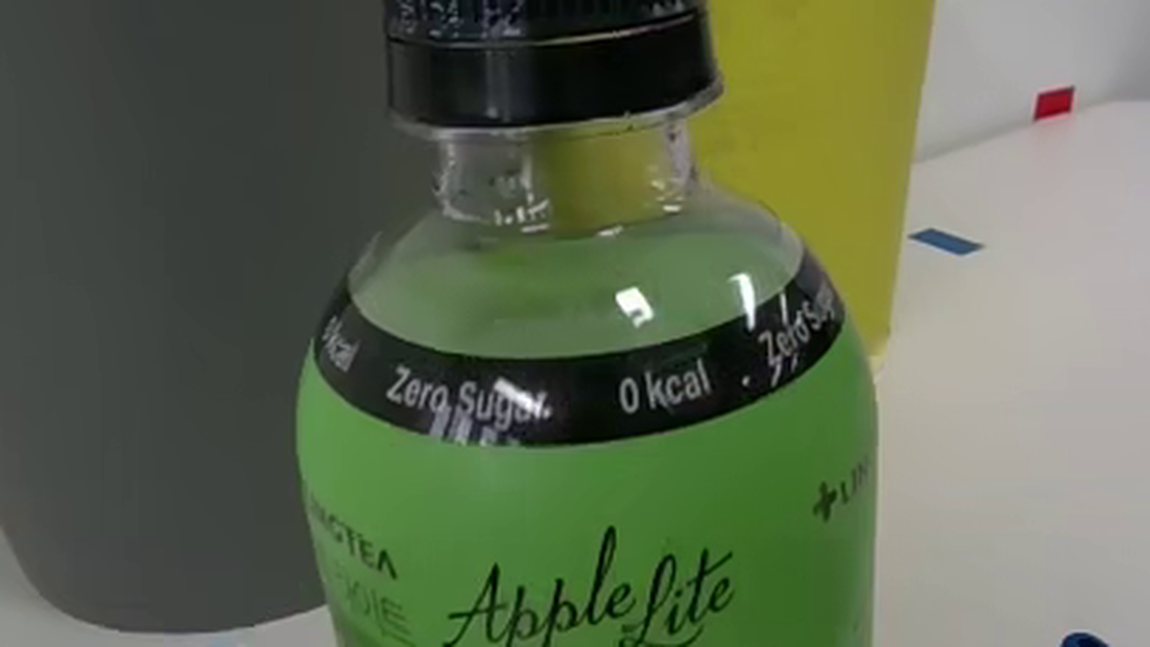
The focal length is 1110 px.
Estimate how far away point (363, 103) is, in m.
0.283
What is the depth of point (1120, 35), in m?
0.788
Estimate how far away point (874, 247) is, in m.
0.434
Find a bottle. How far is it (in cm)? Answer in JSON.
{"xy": [591, 642], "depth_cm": 10.0}
